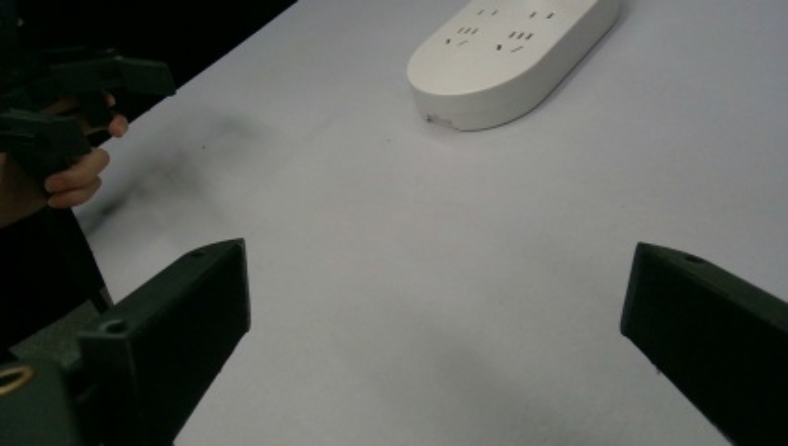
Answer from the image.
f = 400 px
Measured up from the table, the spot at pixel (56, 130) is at 10.7 cm.
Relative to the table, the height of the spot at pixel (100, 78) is 10.0 cm.
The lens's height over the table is 17.3 cm.
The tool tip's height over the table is 8.4 cm.
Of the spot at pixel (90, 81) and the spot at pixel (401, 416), the spot at pixel (90, 81) is higher.
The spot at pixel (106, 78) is 9.8 cm above the table.
